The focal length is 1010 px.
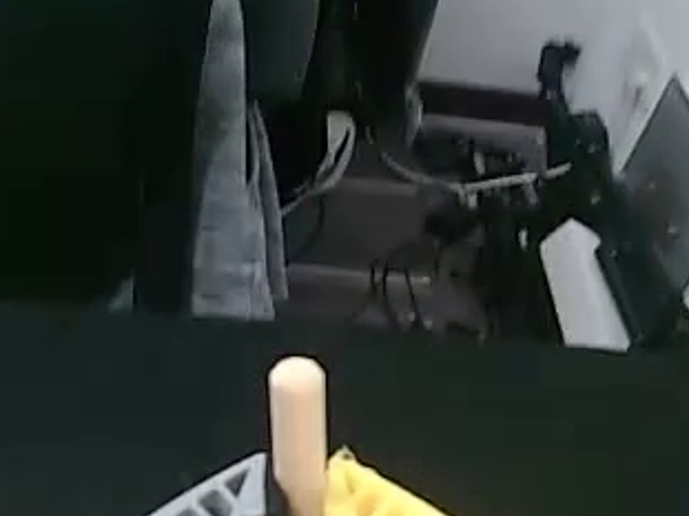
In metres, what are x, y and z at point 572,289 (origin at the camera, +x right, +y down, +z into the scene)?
(0.311, 0.042, 1.373)

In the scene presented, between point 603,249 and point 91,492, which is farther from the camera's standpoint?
point 603,249

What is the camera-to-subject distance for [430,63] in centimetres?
170.6

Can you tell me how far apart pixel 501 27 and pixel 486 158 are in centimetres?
21.4

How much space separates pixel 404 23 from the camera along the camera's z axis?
1.635 meters

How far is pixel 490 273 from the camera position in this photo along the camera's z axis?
1.547m

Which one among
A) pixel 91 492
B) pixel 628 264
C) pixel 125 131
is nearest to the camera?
pixel 91 492

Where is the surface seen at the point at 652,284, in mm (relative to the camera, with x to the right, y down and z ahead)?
(403, 35, 1320)

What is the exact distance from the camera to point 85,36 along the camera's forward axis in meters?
0.571

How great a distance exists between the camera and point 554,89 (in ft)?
5.513

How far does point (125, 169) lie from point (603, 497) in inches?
13.97

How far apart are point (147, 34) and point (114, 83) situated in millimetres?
40

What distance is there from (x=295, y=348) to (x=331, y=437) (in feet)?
0.181

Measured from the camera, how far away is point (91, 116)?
609 mm

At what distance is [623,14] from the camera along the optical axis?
1531 mm

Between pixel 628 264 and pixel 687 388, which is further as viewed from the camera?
pixel 628 264

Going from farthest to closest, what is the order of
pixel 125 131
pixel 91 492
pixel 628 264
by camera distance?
pixel 628 264
pixel 125 131
pixel 91 492

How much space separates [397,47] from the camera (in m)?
1.663

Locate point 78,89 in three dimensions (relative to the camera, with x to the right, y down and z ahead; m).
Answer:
(-0.156, -0.099, 0.594)

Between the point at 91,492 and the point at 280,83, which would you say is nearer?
the point at 91,492

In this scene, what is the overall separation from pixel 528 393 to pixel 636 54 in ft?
3.588

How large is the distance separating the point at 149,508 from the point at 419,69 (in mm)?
1357

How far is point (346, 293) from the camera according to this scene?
153.0 centimetres
